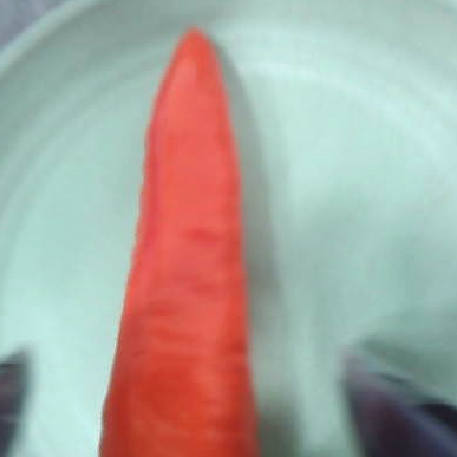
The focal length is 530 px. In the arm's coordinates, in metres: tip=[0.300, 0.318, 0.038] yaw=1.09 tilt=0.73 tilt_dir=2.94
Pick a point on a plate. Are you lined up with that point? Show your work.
Plate: pixel (415, 213)
Spot straight below the gripper: (187, 360)
Gap right in the picture ~ 0.062 m
Gap up in the picture ~ 0.044 m
Picture right, in the arm's axes = (cos(yaw), sin(yaw)) = (cos(1.09), sin(1.09)) = (0.462, 0.887)
Picture up, in the arm's axes = (-sin(yaw), cos(yaw)) = (-0.887, 0.462)
Move = gap right * picture right + gap up * picture up = 0.062 * (0.462, 0.887) + 0.044 * (-0.887, 0.462) = (-0.010, 0.075) m
Target = tip + move = (0.300, 0.318) + (-0.010, 0.075) = (0.290, 0.393) m
Distance to move = sqrt((-0.010)**2 + 0.075**2) = 0.076 m
Lined up (within 0.02 m)? 0.076 >= 0.02, so no
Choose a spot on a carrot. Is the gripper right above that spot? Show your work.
Carrot: pixel (184, 319)
Spot straight below the gripper: (187, 360)
Gap right in the picture ~ 0.003 m
Gap up in the picture ~ 0.008 m
Picture right, in the arm's axes = (cos(yaw), sin(yaw)) = (cos(1.09), sin(1.09)) = (0.462, 0.887)
Picture up, in the arm's axes = (-sin(yaw), cos(yaw)) = (-0.887, 0.462)
Move = gap right * picture right + gap up * picture up = 0.003 * (0.462, 0.887) + 0.008 * (-0.887, 0.462) = (-0.006, 0.006) m
Target = tip + move = (0.300, 0.318) + (-0.006, 0.006) = (0.294, 0.324) m
Distance to move = sqrt((-0.006)**2 + 0.006**2) = 0.008 m
Lined up (within 0.02 m)? 0.008 < 0.02, so yes
